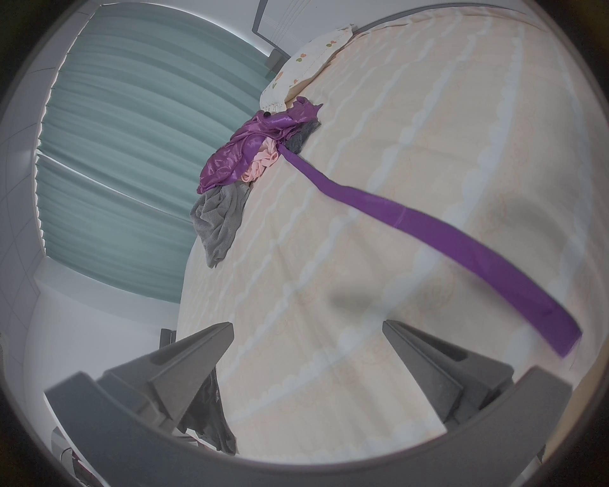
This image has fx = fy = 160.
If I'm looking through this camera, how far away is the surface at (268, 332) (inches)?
~6.9 inches
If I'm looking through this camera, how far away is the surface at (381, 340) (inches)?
~3.6 inches
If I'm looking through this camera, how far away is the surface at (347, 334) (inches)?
~4.3 inches
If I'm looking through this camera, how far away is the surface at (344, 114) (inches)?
~7.9 inches
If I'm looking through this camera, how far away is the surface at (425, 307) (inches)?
~3.1 inches
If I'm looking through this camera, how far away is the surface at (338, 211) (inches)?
~6.2 inches
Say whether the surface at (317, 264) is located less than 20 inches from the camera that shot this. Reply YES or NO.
YES
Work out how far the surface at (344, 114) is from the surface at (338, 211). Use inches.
~6.6 inches
